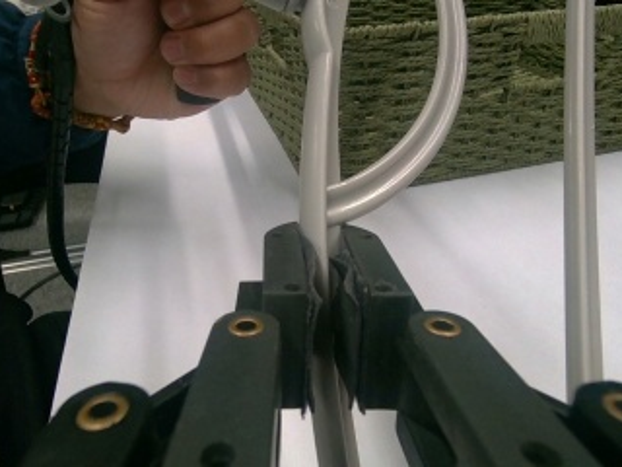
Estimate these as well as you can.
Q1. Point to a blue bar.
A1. I don't see a blue bar.

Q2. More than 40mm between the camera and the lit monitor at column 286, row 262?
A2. This photo doesn't show any lit monitor.

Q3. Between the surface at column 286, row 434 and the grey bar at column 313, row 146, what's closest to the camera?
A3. Between the surface at column 286, row 434 and the grey bar at column 313, row 146, the one that comes first in depth is the grey bar at column 313, row 146.

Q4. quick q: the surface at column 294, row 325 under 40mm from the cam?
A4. nope

